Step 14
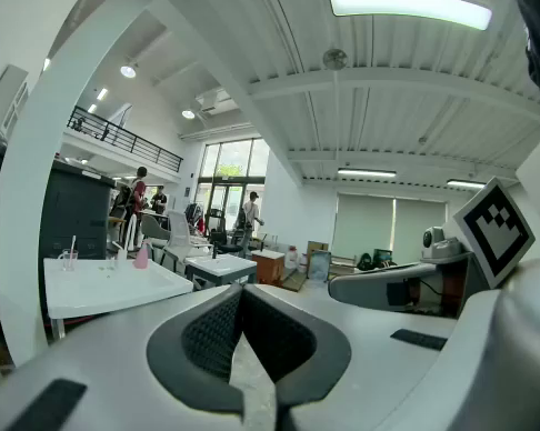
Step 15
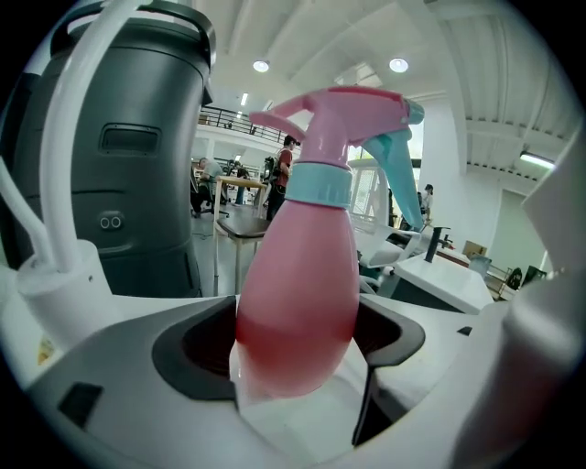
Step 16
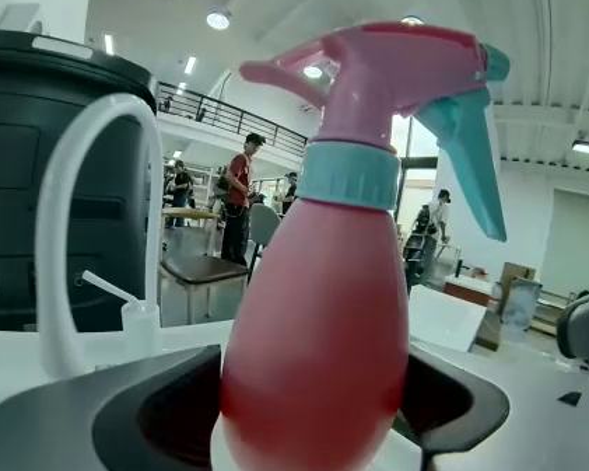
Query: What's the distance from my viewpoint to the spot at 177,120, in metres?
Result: ~4.60 m.
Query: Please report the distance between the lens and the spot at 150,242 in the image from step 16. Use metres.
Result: ~0.26 m.
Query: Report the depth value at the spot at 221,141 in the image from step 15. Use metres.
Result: ~4.09 m.
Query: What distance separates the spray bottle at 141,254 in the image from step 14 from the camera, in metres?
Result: ~0.88 m.
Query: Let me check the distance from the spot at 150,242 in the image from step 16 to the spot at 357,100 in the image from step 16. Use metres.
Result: ~0.30 m.
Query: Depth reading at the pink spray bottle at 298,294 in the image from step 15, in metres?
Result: ~0.07 m.
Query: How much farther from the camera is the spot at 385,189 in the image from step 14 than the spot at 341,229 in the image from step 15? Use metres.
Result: 4.63 m.
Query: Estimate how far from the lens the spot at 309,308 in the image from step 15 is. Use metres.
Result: ~0.07 m.
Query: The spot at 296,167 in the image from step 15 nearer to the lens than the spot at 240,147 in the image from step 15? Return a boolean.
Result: True
